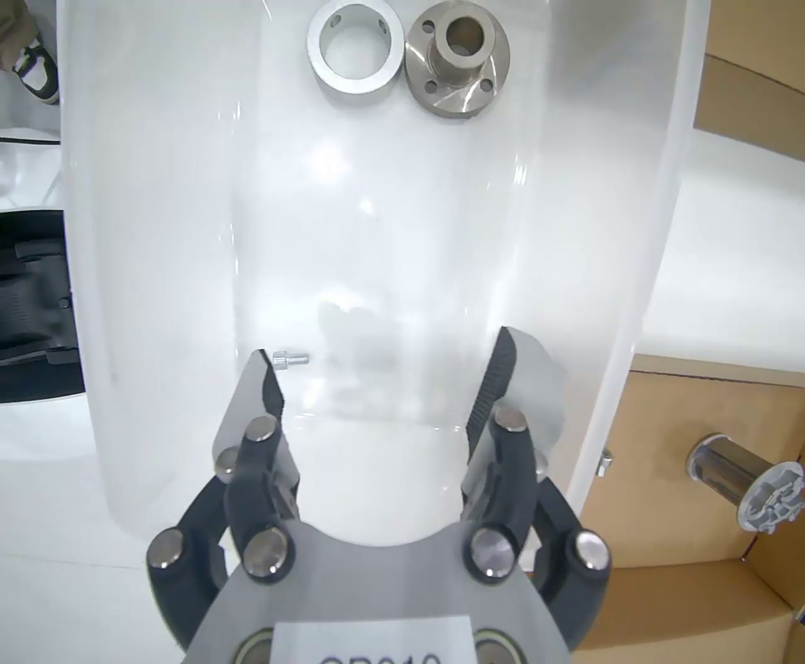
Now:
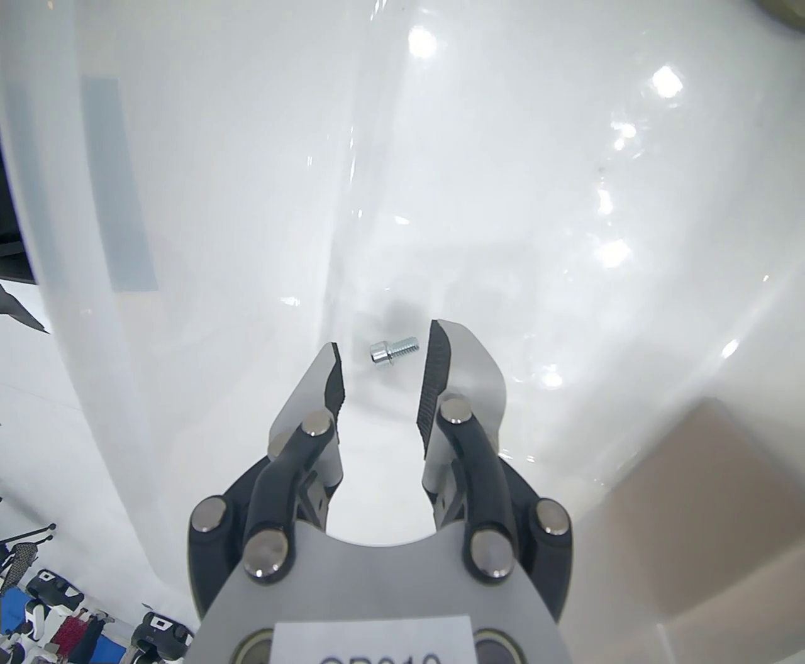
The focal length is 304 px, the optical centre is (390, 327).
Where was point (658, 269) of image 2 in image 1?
[442, 255]
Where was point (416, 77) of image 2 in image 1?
[267, 175]
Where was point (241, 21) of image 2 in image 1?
[158, 157]
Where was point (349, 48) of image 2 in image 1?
[226, 164]
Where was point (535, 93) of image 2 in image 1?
[336, 173]
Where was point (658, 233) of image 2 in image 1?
[432, 234]
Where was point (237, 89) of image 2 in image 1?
[158, 194]
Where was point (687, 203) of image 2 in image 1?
[441, 214]
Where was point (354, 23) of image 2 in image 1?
[226, 152]
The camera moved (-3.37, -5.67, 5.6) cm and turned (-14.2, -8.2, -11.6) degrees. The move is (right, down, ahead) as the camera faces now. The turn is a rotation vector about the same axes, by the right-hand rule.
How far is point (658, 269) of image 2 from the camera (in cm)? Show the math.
Match in image 1: (442, 255)
Lens distortion: too large to triangulate
Depth ≈ 11.2 cm
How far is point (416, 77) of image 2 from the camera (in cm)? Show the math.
Match in image 1: (267, 175)
Lens distortion: too large to triangulate
Depth ≈ 9.8 cm
